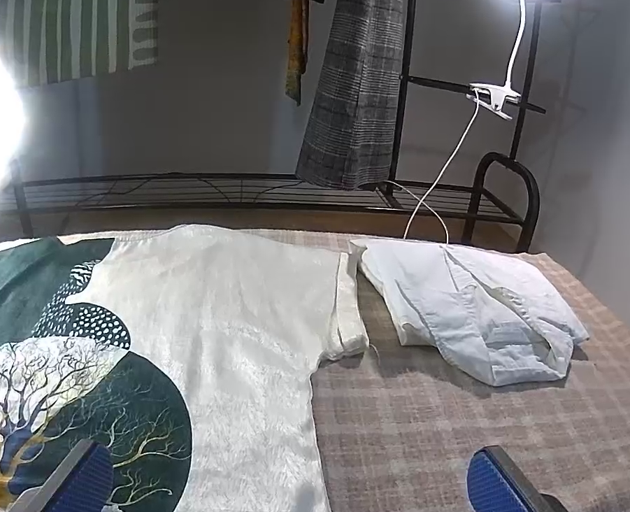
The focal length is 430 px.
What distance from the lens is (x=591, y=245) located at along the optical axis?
111.3 cm

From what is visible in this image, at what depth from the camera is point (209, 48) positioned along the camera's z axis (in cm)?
133.3

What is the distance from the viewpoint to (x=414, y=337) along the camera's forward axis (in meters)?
0.426

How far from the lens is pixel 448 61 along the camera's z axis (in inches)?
56.05

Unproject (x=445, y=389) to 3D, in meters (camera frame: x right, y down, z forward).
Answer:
(0.125, 0.123, 0.383)

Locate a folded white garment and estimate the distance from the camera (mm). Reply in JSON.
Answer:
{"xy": [477, 314], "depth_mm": 465}

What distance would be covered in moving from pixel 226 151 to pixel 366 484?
1.403m

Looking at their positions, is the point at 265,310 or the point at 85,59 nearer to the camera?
the point at 265,310

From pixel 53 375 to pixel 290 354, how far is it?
22.5cm

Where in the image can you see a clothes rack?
(407, 33)

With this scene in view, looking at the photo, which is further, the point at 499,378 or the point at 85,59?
the point at 85,59

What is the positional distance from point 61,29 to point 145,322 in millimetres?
854

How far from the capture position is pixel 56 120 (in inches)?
52.98

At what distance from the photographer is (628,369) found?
0.435 meters

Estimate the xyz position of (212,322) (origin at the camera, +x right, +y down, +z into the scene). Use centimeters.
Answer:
(-10.1, 6.5, 41.5)

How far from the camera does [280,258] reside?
52.5 centimetres

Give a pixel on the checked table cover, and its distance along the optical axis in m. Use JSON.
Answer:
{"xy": [524, 433], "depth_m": 0.337}

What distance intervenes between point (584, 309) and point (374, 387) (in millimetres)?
385

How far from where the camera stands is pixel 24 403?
0.987 ft

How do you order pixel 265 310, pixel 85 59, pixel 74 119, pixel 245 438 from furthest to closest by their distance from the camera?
1. pixel 74 119
2. pixel 85 59
3. pixel 265 310
4. pixel 245 438
